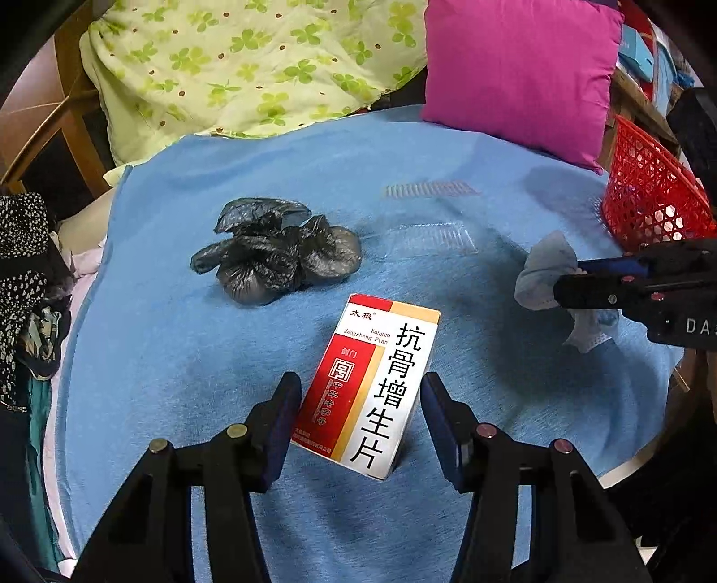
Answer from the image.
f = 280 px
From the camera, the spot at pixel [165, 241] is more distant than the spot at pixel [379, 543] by 21.1 centimetres.
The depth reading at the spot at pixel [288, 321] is 20.1 centimetres.
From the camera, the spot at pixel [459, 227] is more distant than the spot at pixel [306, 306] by 3.1 centimetres.
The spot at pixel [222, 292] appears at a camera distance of 23.1 centimetres.
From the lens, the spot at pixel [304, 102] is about 62.4 centimetres away.
